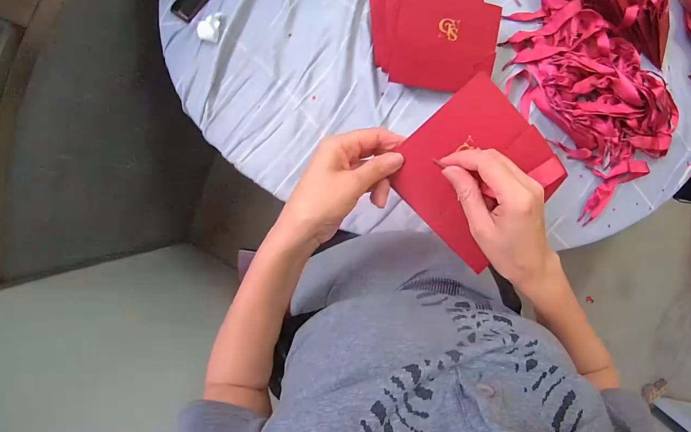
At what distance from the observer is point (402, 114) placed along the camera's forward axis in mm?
448

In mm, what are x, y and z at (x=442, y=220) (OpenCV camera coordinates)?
(86, 5, 290)

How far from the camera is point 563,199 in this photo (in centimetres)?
42.7

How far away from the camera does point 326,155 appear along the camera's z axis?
0.868ft

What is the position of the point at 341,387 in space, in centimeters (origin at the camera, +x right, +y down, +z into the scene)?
(-0.7, 10.4, 18.6)

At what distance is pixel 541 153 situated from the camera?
0.893 ft

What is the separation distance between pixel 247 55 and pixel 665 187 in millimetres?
764

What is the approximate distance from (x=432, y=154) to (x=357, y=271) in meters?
0.154

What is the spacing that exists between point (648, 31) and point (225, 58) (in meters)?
0.730

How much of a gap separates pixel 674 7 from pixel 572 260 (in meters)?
1.186

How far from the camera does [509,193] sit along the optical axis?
21.3 centimetres

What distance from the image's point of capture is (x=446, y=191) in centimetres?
28.1

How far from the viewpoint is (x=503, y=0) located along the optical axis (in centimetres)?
41.7

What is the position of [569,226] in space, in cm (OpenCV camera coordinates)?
(33.3, 1.9, 42.1)

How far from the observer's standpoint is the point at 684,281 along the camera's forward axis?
3.196ft

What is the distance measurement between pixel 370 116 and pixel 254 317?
30.4 cm

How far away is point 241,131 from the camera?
490 millimetres

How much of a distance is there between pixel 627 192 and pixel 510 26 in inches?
13.34
